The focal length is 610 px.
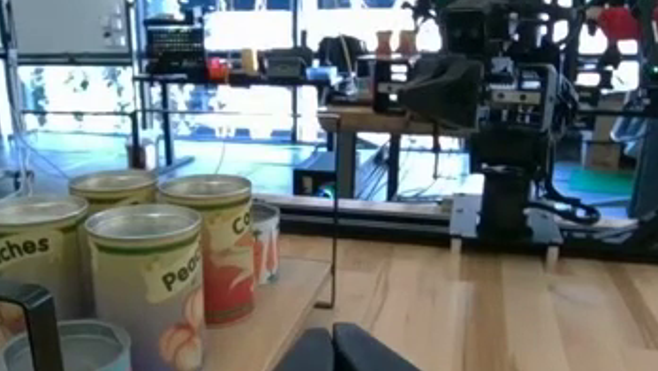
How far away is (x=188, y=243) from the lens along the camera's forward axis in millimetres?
337

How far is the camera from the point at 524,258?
0.71 m

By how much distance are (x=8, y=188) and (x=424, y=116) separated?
368.7 cm

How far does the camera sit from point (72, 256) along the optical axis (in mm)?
356

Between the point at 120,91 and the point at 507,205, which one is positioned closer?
the point at 507,205

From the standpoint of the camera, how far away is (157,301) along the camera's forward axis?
12.84 inches

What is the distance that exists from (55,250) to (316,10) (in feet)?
12.16

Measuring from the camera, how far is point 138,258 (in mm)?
318

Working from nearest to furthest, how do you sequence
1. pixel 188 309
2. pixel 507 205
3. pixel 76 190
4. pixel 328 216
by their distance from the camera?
1. pixel 188 309
2. pixel 76 190
3. pixel 507 205
4. pixel 328 216

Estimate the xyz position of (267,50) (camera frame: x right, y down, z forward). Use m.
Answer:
(-0.375, -0.796, 3.714)

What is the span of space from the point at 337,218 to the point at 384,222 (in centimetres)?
6.3

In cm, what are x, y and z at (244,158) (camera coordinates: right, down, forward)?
(-54.5, -17.0, 392.1)

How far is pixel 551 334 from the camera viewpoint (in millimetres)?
530

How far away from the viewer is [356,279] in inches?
25.02

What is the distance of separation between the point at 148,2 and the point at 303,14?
3.313 feet

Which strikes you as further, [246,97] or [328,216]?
[246,97]

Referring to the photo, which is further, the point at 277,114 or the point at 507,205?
the point at 277,114

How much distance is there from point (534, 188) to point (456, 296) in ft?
0.75

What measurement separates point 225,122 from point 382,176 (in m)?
1.33

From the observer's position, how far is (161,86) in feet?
12.92

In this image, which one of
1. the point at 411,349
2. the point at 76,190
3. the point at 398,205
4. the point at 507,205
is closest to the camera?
the point at 76,190

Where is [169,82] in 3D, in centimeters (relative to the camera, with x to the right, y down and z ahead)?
(-101.0, -64.3, 384.7)

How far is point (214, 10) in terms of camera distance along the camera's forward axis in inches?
153.81
